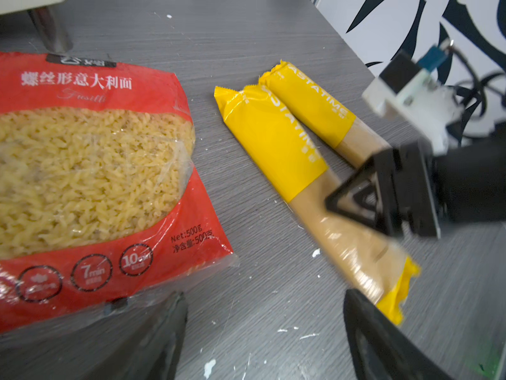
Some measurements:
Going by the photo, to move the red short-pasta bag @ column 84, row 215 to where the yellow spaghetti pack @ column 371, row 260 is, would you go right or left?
right
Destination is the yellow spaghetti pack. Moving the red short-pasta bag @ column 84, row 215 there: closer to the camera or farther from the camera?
farther
